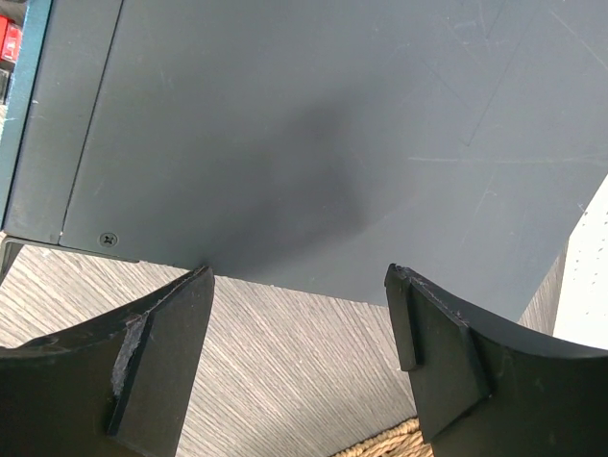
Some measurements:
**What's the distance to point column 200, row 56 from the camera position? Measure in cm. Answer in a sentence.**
That's 11.9 cm.

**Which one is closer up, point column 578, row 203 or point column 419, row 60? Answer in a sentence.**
Point column 419, row 60 is nearer.

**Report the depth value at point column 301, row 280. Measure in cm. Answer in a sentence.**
Point column 301, row 280 sits about 16.7 cm away.

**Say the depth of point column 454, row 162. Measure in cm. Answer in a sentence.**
Its depth is about 17.7 cm.

